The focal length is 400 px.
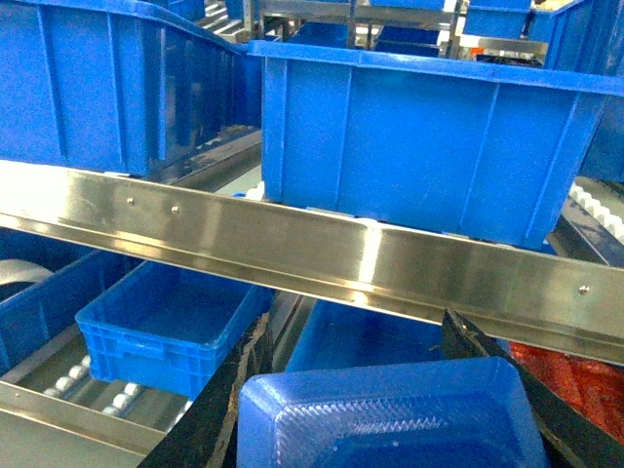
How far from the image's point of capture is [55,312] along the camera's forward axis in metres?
0.901

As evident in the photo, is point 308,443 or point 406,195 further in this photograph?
point 406,195

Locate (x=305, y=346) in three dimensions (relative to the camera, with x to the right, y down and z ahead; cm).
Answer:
(-3.1, 20.8, 79.7)

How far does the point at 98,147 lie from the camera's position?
1.438ft

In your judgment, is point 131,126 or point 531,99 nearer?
point 531,99

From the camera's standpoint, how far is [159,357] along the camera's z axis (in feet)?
2.573

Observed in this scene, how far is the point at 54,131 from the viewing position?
433 mm

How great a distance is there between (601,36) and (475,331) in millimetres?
869

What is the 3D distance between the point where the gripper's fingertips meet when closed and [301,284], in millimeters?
313

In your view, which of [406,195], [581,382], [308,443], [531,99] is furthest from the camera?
[581,382]

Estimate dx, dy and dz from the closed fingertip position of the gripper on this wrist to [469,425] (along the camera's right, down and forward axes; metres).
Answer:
(0.016, 0.008, -0.035)

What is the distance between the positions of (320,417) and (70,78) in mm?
480

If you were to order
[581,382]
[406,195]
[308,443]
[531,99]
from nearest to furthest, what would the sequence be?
[308,443] → [531,99] → [406,195] → [581,382]

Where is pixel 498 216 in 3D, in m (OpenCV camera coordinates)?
(0.181, -0.028, 0.399)

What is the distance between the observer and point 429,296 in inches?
15.33

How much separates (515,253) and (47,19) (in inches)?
19.65

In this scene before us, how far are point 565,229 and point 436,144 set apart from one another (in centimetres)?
20.0

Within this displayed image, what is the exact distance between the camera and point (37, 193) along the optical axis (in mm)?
455

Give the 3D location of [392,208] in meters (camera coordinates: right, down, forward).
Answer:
(0.077, -0.039, 0.422)

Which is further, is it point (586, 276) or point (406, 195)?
point (406, 195)

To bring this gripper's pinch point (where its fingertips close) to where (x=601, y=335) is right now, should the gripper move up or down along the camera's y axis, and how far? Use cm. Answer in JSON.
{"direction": "down", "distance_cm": 6.5}

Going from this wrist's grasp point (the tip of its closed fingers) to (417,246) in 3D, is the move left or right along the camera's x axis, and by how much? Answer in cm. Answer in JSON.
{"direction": "right", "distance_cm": 8.1}

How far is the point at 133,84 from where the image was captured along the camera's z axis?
1.331 feet

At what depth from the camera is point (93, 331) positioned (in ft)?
2.619

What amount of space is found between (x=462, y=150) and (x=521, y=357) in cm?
71.8

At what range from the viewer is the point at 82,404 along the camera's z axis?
0.811 m

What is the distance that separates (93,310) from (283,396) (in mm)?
919
